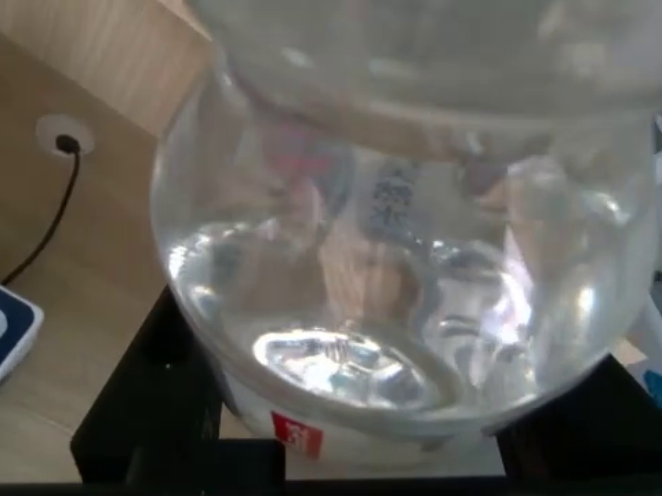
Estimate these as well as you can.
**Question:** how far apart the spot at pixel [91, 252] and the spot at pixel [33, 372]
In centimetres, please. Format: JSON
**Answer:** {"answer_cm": 12.5}

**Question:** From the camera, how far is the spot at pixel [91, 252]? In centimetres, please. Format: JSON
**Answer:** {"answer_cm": 42.2}

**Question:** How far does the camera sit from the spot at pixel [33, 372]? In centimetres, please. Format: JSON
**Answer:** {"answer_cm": 34.1}

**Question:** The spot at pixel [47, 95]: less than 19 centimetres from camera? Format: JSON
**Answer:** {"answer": false}

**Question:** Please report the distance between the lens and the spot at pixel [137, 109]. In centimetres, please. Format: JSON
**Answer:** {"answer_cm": 51.9}

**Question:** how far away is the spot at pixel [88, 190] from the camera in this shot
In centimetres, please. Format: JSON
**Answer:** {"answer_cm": 45.2}

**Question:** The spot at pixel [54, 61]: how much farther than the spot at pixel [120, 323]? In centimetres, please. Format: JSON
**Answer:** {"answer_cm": 7.8}

